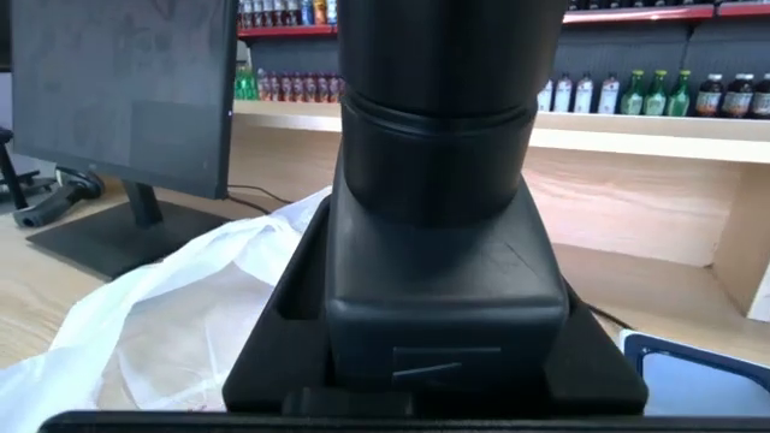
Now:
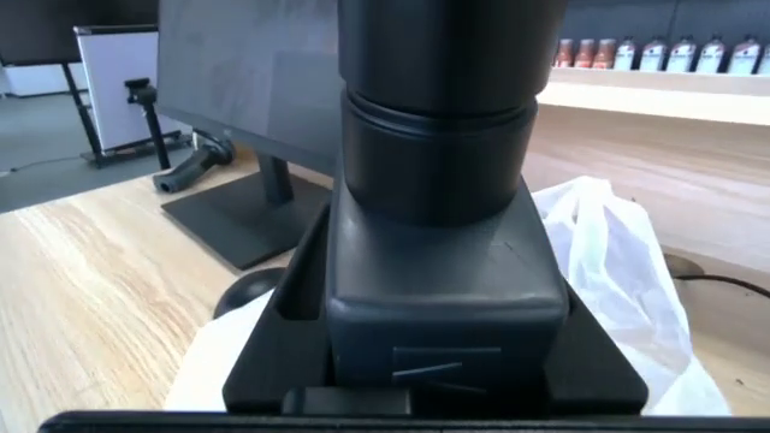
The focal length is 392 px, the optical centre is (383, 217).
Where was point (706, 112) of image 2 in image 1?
hidden
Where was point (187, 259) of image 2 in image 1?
[58, 276]
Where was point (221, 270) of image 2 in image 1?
[94, 280]
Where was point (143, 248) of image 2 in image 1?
[11, 274]
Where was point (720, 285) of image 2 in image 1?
hidden
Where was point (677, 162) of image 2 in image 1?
hidden
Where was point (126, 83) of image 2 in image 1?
out of view
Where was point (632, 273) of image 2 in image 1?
hidden
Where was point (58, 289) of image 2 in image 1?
out of view
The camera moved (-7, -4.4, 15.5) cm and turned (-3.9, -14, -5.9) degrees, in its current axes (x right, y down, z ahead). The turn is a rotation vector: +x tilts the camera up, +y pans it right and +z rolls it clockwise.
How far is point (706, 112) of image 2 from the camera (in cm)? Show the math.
Same point in image 1: hidden, so can't triangulate
Depth by eye ≈ 28.3 cm
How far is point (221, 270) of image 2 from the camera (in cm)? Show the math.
Same point in image 1: (94, 280)
Lens distortion: small
Without the rotation = (94, 280) rotated by (3.9, 14, 5.9) degrees = (220, 225)
Shift in y = 225 − 270 = -45 px
Pixels from centre = 225 − 217 = 8 px
Depth = (focal length × move down − pixels from centre × move ahead) / shift = (392 × (-4.4) − 8 × 15.5) / (-45) = (-1724.8 − 124) / (-45) = -1848.8 / (-45) = 41.1 cm
